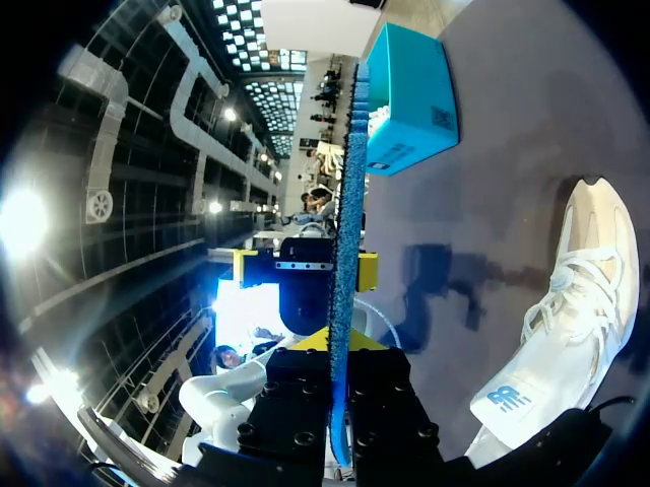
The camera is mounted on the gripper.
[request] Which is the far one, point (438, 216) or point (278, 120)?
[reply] point (278, 120)
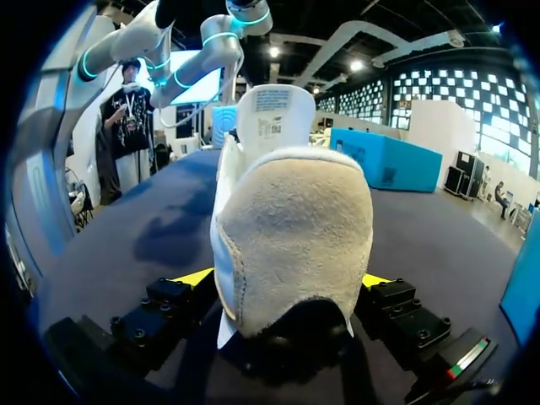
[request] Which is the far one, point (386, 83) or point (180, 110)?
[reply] point (386, 83)
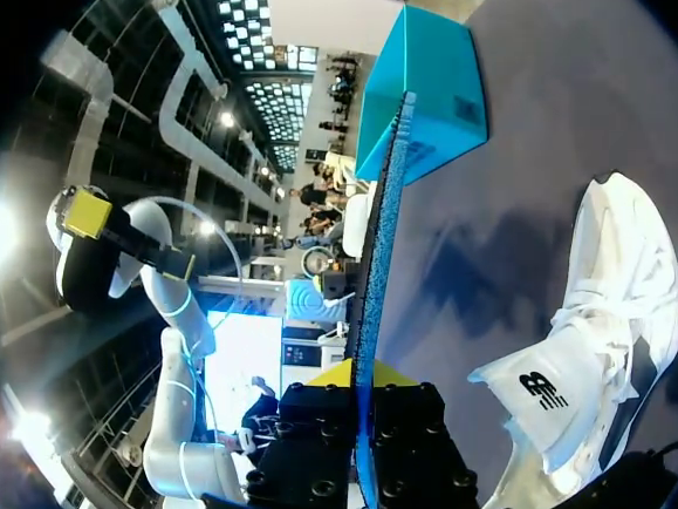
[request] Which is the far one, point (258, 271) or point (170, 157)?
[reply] point (258, 271)
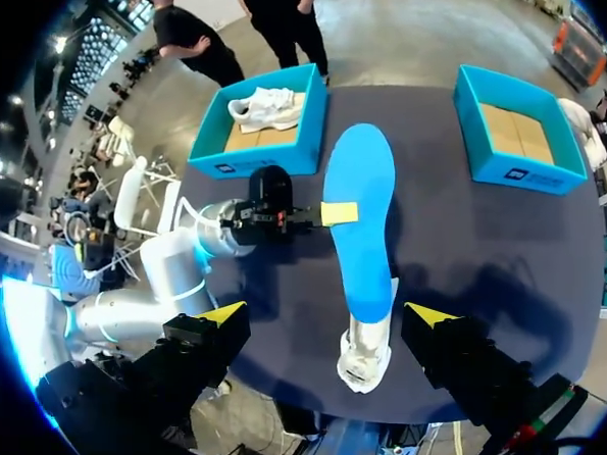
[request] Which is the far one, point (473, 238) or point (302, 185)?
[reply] point (302, 185)
